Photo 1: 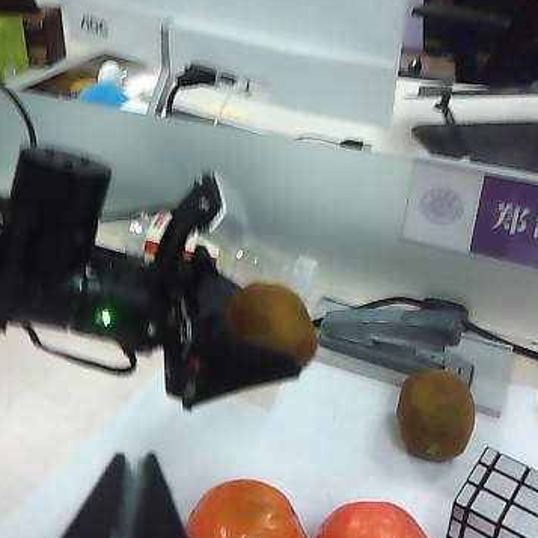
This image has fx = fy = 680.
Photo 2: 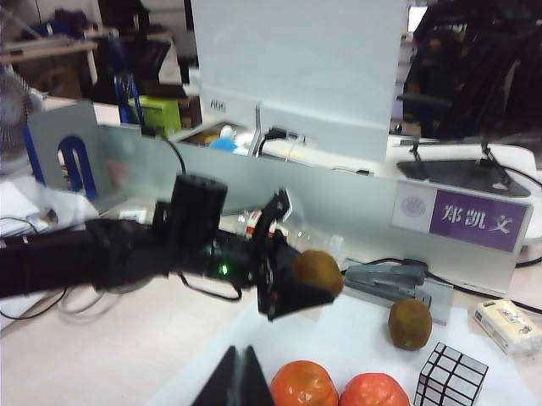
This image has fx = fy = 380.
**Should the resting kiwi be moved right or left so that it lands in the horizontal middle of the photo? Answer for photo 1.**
left

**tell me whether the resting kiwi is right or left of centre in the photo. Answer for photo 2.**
right

